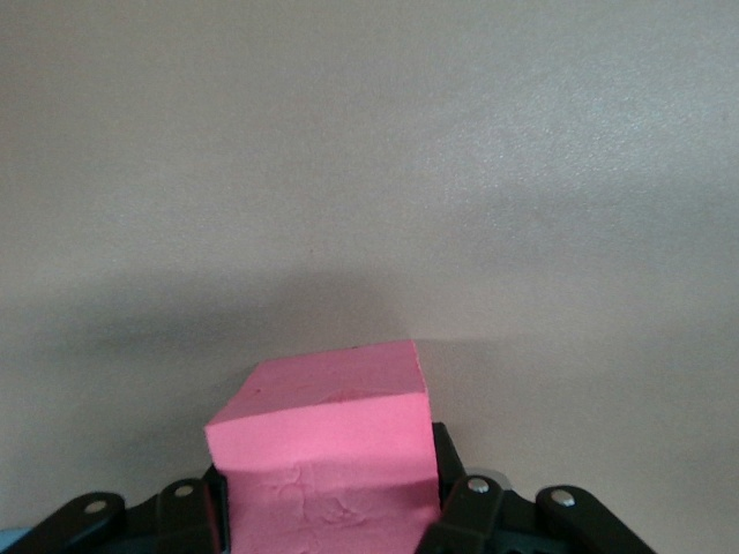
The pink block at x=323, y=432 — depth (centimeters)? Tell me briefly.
Somewhere near 11.2 cm.
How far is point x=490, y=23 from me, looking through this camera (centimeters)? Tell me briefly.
I'd estimate 15.6 cm.
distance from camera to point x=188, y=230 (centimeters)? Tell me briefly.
Its depth is about 16.8 cm.
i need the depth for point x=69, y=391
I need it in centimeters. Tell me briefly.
Around 17.7 cm.
